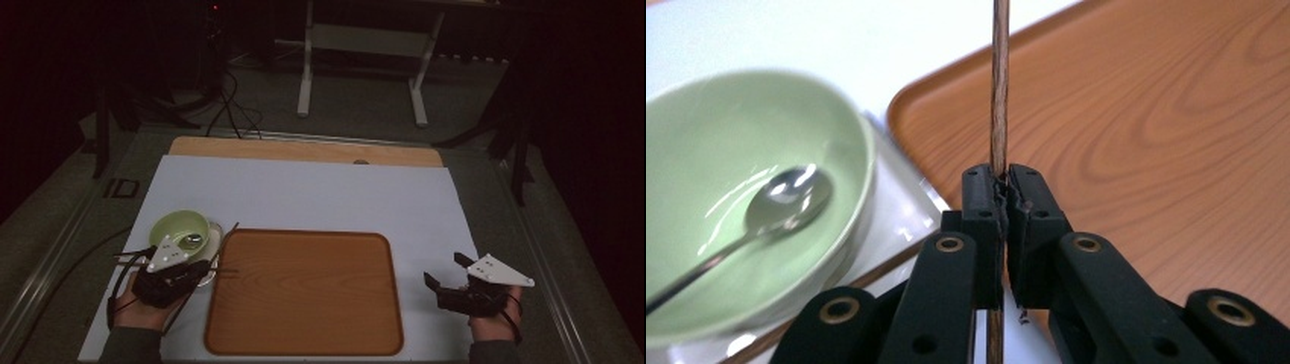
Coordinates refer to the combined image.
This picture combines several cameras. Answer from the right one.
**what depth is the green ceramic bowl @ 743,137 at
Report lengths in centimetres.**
17.4

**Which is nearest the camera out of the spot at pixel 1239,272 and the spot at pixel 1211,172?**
spot at pixel 1239,272

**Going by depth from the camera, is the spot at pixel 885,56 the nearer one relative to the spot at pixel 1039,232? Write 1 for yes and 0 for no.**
0

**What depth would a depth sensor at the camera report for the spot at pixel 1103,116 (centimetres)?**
22.4

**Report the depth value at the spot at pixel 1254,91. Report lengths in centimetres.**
23.7

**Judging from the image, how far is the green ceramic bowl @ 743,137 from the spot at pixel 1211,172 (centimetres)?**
27.2

